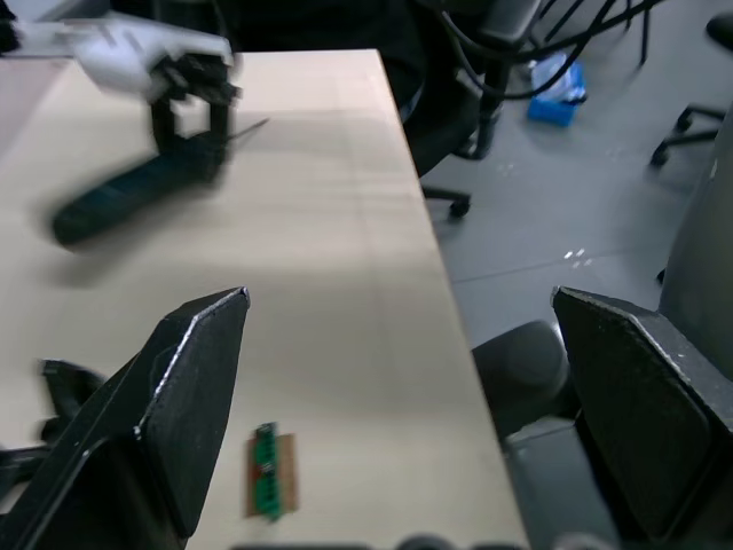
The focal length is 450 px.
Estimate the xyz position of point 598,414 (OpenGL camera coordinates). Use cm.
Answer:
(4.5, -2.7, -8.4)

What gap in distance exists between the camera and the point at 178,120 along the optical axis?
35.1cm

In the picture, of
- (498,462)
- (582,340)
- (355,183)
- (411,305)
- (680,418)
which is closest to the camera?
(680,418)

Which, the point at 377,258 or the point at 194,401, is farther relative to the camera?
the point at 377,258

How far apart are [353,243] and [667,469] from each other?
0.991 feet

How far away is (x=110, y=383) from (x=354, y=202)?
13.29 inches

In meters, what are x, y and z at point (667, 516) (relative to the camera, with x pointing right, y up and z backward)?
(0.046, -0.037, -0.066)

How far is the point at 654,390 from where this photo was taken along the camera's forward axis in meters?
0.068

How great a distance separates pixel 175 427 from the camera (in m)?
0.064

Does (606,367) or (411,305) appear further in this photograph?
(411,305)

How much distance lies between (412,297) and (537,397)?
7.29 inches

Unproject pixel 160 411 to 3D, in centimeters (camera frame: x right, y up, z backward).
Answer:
(-2.7, -1.9, -6.1)

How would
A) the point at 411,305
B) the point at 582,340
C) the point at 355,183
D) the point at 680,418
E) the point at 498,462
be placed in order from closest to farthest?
the point at 680,418 → the point at 582,340 → the point at 498,462 → the point at 411,305 → the point at 355,183

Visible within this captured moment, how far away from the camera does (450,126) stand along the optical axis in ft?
2.906

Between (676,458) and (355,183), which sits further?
(355,183)

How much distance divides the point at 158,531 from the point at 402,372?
8.95 inches

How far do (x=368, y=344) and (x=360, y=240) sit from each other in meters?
0.097

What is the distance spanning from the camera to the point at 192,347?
7.1cm

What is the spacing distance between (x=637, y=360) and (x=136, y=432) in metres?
0.074

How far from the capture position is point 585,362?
0.278 feet

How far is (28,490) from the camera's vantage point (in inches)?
2.03

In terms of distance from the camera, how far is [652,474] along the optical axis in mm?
69

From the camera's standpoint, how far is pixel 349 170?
0.420 m
